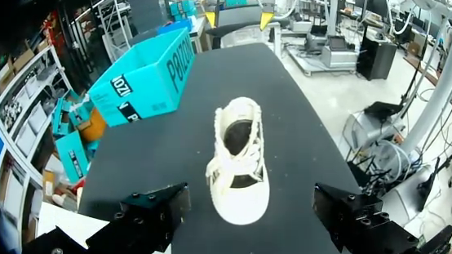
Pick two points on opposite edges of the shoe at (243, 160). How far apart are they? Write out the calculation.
Physical span ≈ 8.9 cm
Opposite edges: (206, 165), (264, 158)
Span in pixels = √((264 − 206)² + (165 − 158)²) = 58 px
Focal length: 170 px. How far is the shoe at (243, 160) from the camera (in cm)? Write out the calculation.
Distance = focal length × physical span / span in pixels = 170 × 8.9 / 58 = 26.1 cm
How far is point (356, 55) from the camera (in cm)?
173.9
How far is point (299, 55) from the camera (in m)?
2.14
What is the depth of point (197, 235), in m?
0.24
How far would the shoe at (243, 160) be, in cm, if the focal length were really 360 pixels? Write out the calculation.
Distance = focal length × physical span / span in pixels = 360 × 8.9 / 58 = 55.2 cm
